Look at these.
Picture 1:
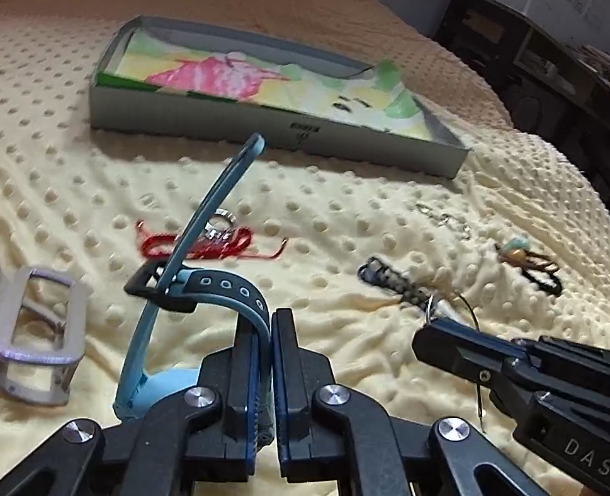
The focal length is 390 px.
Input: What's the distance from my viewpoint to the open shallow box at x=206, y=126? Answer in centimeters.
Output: 26.6 cm.
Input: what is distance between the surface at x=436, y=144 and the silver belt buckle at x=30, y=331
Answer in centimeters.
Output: 33.8 cm.
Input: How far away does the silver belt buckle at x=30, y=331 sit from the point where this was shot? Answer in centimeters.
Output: 14.1 cm.
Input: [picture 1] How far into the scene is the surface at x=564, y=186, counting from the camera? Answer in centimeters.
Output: 43.7 cm.
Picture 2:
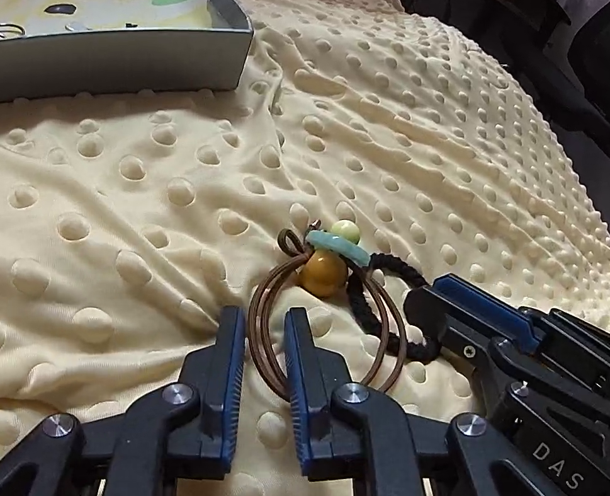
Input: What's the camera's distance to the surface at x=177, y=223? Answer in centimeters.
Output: 11.8 cm.
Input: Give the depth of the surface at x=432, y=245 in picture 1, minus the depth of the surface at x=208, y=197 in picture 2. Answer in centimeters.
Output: 12.1 cm.
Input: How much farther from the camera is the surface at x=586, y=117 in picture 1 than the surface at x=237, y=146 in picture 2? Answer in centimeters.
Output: 123.9 cm.
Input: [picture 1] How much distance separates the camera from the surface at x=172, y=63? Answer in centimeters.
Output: 36.7 cm.
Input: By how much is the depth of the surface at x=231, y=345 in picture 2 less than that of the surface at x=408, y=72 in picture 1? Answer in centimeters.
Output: 54.6 cm.
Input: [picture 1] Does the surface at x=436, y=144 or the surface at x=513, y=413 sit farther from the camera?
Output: The surface at x=436, y=144.
